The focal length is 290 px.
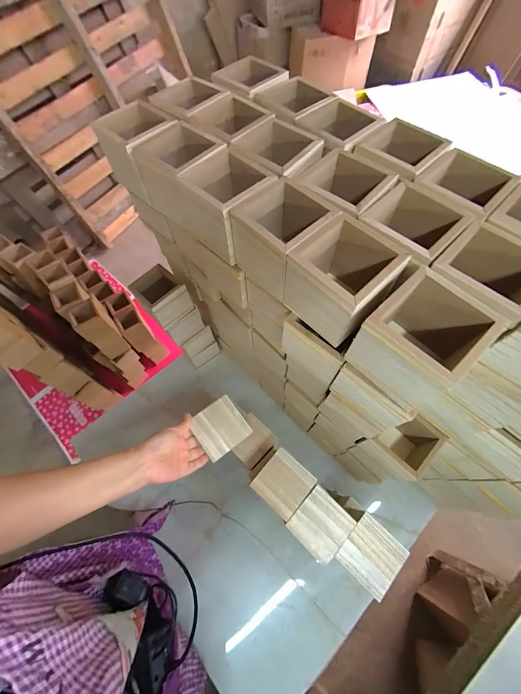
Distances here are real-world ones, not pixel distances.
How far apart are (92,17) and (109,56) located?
176 mm

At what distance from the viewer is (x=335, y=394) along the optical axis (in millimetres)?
419

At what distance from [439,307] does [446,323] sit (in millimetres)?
19

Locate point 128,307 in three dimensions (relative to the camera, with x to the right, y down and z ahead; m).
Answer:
(-0.561, -0.168, 1.218)

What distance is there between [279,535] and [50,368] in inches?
35.90

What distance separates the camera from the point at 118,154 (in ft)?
1.372

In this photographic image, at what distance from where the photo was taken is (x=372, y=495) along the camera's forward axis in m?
0.801

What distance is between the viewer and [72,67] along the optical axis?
1.561 metres

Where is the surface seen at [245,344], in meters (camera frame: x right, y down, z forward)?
(-0.037, -0.005, 0.687)

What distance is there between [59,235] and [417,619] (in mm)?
2303

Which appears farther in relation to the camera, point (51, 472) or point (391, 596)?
point (391, 596)

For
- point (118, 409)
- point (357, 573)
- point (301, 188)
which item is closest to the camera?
point (301, 188)

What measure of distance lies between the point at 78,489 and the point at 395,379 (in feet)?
1.377

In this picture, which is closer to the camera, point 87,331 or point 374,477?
point 374,477

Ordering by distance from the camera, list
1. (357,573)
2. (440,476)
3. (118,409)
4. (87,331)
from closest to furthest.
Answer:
(357,573)
(440,476)
(118,409)
(87,331)

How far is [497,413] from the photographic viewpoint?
357 mm

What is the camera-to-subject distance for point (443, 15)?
69.56 inches

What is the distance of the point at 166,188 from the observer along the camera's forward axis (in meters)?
0.388

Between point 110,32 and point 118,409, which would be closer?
point 118,409

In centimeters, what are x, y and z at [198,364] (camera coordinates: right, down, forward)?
(-19.9, 5.6, 92.6)

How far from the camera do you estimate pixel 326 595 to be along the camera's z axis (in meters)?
0.711

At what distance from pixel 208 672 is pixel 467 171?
3.602 ft

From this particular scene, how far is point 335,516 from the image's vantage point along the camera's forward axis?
0.513 meters
